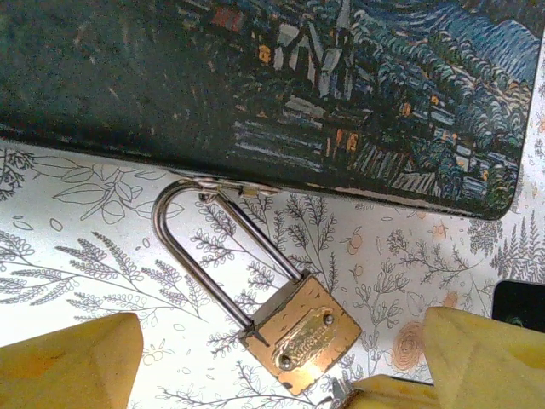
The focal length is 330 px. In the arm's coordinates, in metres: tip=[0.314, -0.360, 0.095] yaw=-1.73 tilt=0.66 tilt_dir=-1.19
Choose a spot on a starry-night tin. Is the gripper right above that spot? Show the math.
Starry-night tin: pixel (272, 77)
Where the gripper would land: (277, 323)
Offset right in the image ≈ -0.008 m
Offset up in the image ≈ 0.064 m
Image right, in the arm's axes = (cos(yaw), sin(yaw)) = (cos(-1.73), sin(-1.73)) = (-0.159, -0.987)
Image up, in the arm's axes = (-sin(yaw), cos(yaw)) = (0.987, -0.159)
Move = offset right × image right + offset up × image up = -0.008 × (-0.159, -0.987) + 0.064 × (0.987, -0.159) = (0.064, -0.002) m
Target = tip + move = (0.314, -0.360) + (0.064, -0.002) = (0.378, -0.362) m
Distance to move = √(0.064² + (-0.002)²) = 0.064 m
Lined up (within 0.02 m)? 0.064 ≥ 0.02, so no
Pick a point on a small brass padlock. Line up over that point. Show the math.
Small brass padlock: pixel (302, 334)
Where the gripper would land: (277, 323)
Offset right in the image ≈ 0.008 m
Offset up in the image ≈ -0.005 m
Image right, in the arm's axes = (cos(yaw), sin(yaw)) = (cos(-1.73), sin(-1.73)) = (-0.159, -0.987)
Image up, in the arm's axes = (-sin(yaw), cos(yaw)) = (0.987, -0.159)
Move = offset right × image right + offset up × image up = 0.008 × (-0.159, -0.987) + (-0.005) × (0.987, -0.159) = (-0.006, -0.007) m
Target = tip + move = (0.314, -0.360) + (-0.006, -0.007) = (0.308, -0.367) m
Distance to move = √((-0.006)² + (-0.007)²) = 0.009 m
Already lined up (within 0.02 m)? 0.009 < 0.02, so yes
